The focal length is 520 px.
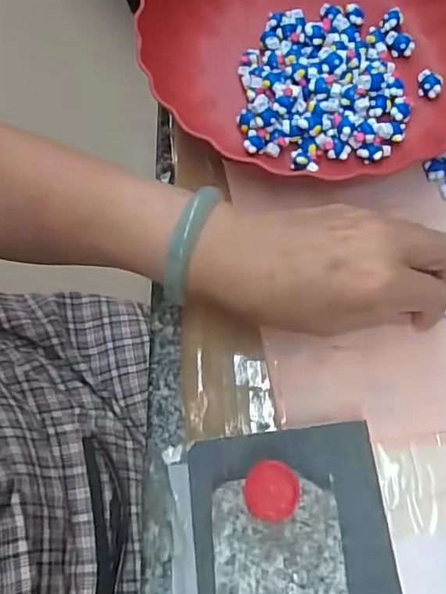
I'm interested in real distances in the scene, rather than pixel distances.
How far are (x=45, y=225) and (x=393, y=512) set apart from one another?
24.8 centimetres

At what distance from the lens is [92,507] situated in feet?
1.130

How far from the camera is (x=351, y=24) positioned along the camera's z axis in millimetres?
389

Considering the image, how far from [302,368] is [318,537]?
0.092 meters

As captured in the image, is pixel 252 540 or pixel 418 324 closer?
pixel 252 540

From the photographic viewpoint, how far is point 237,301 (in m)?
0.261

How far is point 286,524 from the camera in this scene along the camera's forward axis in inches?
10.02

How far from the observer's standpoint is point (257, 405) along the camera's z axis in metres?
0.308

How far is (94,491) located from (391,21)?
1.318ft

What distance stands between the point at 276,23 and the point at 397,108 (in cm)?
11.6

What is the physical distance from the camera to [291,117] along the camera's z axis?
14.02 inches

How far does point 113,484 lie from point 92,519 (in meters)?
0.025

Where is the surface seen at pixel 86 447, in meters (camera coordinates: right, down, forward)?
(-0.092, 0.100, 0.358)

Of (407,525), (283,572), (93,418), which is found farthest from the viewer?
(93,418)

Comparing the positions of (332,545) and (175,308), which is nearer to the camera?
(332,545)

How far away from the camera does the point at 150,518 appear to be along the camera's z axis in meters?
0.299

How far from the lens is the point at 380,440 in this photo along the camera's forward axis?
11.70 inches

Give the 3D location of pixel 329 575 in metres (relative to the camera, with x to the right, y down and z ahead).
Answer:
(0.049, 0.128, 0.247)

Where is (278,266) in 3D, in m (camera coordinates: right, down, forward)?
(0.027, -0.015, 0.250)

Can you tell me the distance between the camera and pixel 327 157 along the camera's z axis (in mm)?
353

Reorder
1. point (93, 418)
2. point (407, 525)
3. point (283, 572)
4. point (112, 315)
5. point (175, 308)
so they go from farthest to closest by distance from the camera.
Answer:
point (112, 315), point (93, 418), point (175, 308), point (407, 525), point (283, 572)

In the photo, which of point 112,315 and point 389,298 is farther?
point 112,315

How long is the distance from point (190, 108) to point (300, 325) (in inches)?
7.60
